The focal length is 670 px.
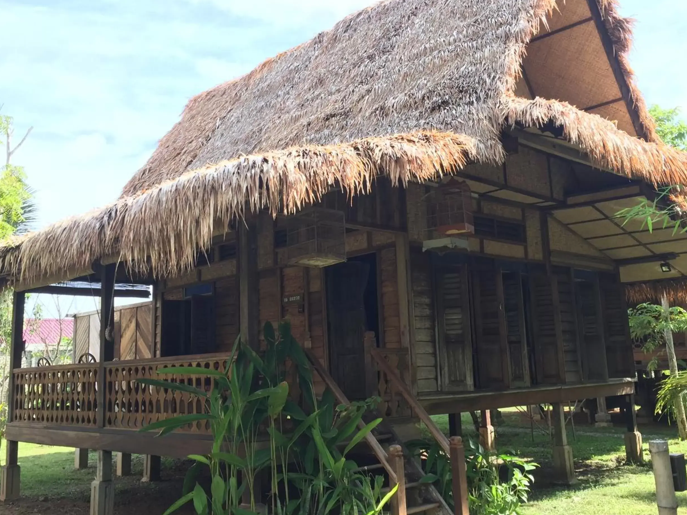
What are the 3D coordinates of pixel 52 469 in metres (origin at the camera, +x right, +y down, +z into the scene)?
(-4.72, 3.44, 10.99)

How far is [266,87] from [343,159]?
6265mm

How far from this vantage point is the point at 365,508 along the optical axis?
4763 millimetres

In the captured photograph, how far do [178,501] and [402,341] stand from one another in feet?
9.14

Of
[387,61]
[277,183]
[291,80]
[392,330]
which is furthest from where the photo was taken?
[291,80]

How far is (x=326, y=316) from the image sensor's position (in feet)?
24.9

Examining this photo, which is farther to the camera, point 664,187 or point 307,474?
point 664,187

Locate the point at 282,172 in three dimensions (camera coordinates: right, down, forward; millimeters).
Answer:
(-447, -619, 4857)

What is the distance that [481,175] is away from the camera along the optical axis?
24.3ft

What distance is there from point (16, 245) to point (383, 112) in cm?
428

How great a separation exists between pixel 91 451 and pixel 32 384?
6128 millimetres

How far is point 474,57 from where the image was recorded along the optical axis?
700cm

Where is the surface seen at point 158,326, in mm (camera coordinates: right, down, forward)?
(-2698, 1006, 9784)

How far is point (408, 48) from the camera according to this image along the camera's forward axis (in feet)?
26.9

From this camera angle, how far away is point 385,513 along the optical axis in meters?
5.09

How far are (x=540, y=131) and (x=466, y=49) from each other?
149cm

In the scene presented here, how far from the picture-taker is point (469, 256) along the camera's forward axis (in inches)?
299

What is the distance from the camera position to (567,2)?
25.6 feet

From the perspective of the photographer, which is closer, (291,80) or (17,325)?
(17,325)

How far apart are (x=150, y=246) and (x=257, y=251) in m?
2.47

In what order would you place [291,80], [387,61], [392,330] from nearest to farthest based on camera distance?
[392,330], [387,61], [291,80]

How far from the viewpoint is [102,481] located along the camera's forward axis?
7023 millimetres
